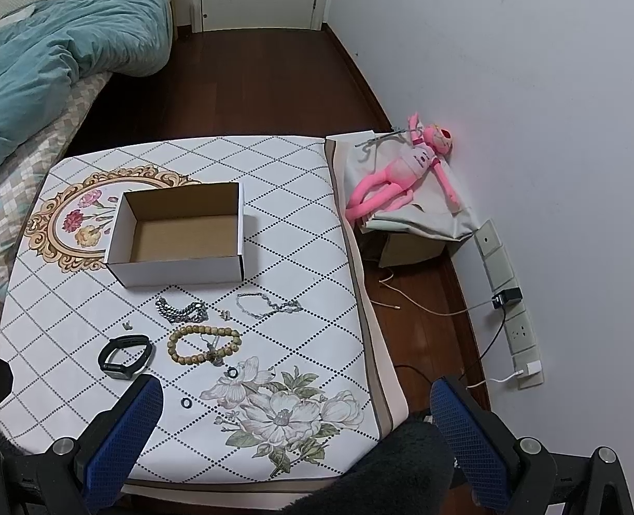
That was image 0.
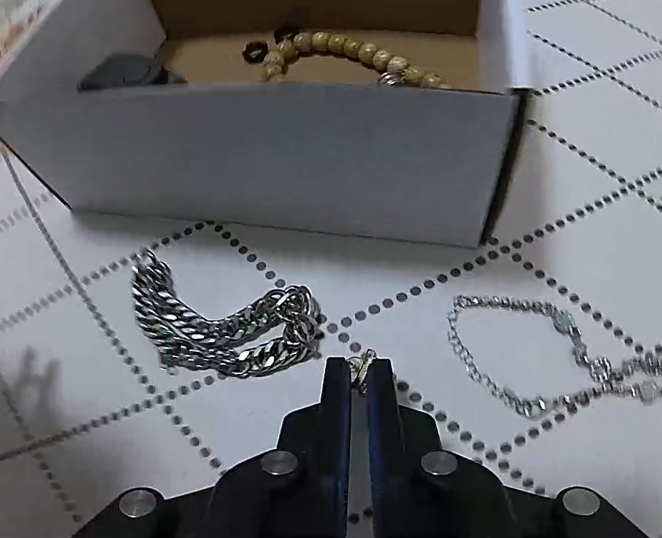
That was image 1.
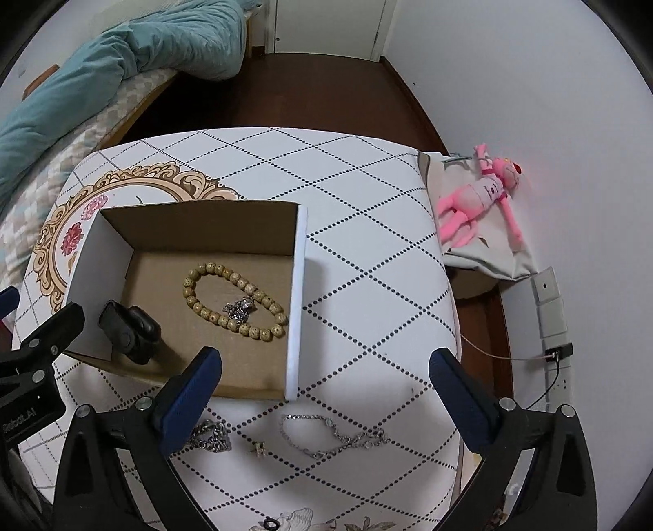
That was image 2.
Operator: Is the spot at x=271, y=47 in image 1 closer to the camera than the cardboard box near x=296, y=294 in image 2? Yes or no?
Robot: No
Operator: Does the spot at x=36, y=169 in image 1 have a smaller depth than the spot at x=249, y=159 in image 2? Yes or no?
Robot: Yes
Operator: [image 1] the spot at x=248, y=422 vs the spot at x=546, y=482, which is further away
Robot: The spot at x=248, y=422
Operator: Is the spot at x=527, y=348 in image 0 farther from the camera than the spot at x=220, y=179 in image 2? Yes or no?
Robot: Yes
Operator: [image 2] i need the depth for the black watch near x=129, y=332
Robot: ~12.4 centimeters
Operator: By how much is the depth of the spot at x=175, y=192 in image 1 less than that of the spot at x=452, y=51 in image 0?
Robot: 60.7 centimeters
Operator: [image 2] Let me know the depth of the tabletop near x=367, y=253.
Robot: ~22.8 centimeters
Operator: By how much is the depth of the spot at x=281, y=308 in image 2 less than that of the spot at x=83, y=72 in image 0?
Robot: 42.0 centimeters
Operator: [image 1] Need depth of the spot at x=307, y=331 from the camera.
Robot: ~14.3 centimeters
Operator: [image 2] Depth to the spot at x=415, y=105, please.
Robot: ~110.2 centimeters
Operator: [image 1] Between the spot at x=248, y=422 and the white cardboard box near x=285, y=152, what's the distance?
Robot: ~8.0 centimeters
